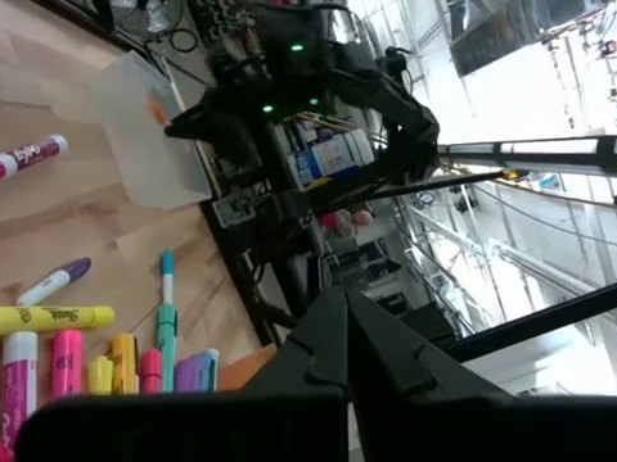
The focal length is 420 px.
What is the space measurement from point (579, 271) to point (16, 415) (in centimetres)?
454.3

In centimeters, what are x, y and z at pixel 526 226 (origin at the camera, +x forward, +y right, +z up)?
(436.1, 229.9, 4.8)

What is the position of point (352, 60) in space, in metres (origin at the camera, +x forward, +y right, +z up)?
(0.497, 0.053, 0.203)

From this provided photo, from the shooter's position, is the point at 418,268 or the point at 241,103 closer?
the point at 241,103

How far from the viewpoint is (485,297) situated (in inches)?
187.73

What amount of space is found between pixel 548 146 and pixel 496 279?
1770mm

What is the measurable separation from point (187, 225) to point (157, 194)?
167 millimetres

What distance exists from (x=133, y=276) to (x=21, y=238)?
0.486ft

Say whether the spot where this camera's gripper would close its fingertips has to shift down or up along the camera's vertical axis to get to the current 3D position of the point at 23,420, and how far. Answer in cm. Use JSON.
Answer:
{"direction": "down", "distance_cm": 9.1}

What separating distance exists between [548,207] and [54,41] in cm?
442.0

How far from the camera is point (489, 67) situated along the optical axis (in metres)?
4.08

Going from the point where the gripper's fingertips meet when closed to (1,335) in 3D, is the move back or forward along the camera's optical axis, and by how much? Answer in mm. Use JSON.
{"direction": "forward", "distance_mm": 151}

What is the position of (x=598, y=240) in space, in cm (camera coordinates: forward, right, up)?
(358.7, 253.0, -8.4)

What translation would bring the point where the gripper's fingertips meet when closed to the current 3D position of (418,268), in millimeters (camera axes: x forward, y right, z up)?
(4802, 1287, -428)

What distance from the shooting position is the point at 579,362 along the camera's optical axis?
3.61 meters

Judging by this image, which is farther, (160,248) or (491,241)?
(491,241)

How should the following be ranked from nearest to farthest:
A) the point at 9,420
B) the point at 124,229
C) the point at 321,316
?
the point at 321,316, the point at 9,420, the point at 124,229

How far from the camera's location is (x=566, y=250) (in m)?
3.94

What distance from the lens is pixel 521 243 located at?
4478mm

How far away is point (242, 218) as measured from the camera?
0.86m

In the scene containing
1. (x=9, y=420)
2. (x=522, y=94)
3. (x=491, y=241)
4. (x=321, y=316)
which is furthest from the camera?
(x=491, y=241)

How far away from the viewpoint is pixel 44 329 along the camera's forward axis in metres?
0.28

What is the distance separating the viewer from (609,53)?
3025mm

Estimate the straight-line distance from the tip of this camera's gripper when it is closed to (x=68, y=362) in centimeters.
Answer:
26.9

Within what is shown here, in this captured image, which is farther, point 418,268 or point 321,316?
point 418,268

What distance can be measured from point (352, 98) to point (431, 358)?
0.49 meters

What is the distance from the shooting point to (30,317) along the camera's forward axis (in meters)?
0.27
